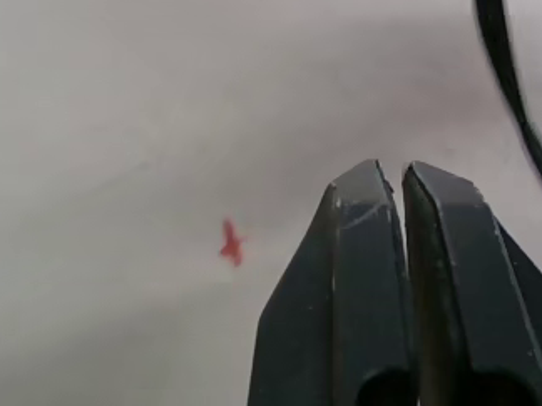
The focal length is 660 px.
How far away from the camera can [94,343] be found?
174mm

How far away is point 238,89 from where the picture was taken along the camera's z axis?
0.248m

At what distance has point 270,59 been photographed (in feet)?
0.875

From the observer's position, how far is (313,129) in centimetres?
25.5

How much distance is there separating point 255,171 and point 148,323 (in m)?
0.069

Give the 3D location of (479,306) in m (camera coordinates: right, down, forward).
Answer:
(0.021, 0.010, 0.066)

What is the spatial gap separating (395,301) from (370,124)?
0.696 feet

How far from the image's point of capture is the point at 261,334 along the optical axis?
0.068 m

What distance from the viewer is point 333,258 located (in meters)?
0.072

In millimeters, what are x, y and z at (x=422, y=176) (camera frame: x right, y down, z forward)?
(20, -4, 86)

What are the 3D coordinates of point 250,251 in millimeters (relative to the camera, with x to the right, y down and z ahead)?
(-6, 15, 212)

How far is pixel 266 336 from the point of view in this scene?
0.222 ft

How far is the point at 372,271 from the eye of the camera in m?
0.070

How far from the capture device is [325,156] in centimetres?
25.0
